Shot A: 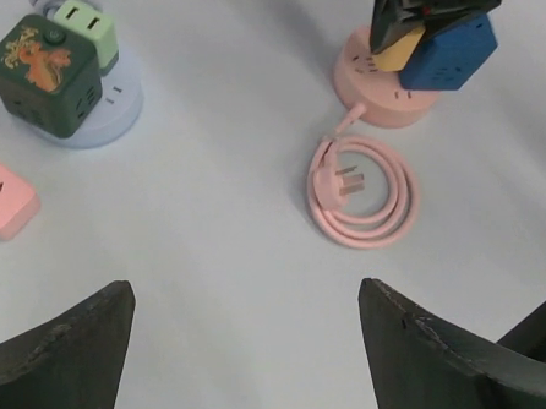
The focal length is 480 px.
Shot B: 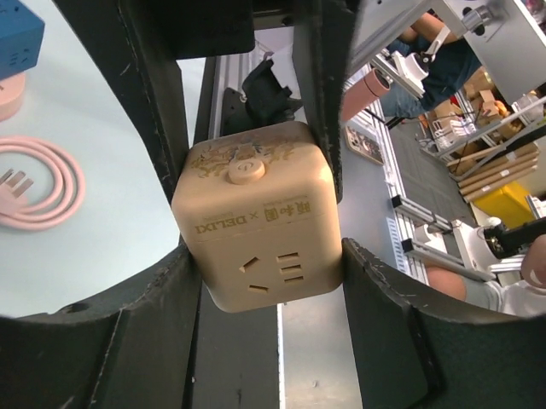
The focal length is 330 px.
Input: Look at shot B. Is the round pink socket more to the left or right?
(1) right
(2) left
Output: 2
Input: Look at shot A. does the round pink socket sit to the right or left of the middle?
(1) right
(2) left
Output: 1
